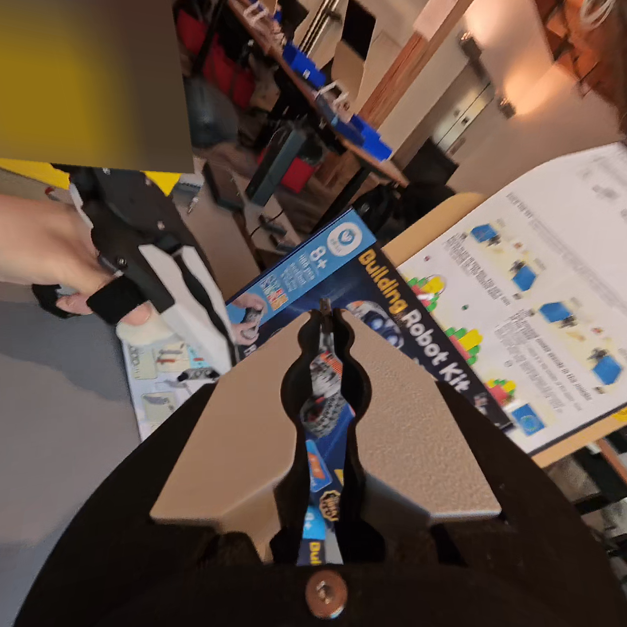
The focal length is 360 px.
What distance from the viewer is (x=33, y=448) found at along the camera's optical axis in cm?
29.2

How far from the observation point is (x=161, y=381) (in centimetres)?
39.7

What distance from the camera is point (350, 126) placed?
2.199 m

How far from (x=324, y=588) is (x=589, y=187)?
1.811 feet

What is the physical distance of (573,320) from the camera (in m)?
0.385

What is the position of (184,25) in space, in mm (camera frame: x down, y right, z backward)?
(-2852, -1259, -3963)

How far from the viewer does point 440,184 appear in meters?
3.475

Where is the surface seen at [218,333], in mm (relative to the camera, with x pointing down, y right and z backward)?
(16, -64, -252)

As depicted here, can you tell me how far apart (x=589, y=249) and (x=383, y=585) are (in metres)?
0.487

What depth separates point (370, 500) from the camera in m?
0.066

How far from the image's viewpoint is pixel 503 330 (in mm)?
418

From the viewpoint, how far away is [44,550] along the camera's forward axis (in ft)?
0.827

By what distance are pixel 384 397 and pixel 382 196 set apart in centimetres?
284.5

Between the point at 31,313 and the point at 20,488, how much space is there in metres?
0.174

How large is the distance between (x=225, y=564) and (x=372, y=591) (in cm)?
2.4

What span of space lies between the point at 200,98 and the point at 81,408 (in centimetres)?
28.2

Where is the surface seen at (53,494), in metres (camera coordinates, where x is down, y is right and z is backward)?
(0.142, -0.200, -0.278)

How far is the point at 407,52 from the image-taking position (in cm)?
325.0
